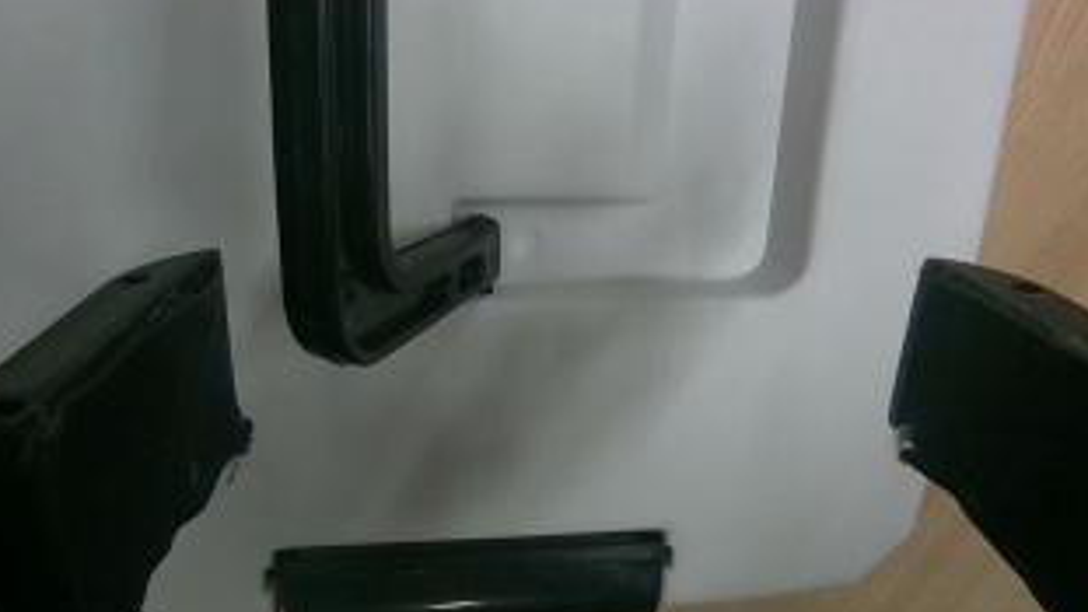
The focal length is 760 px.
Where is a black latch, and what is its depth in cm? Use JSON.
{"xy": [470, 589], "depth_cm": 13.3}
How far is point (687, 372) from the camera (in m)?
0.130
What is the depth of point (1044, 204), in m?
0.157
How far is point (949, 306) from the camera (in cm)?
8.6
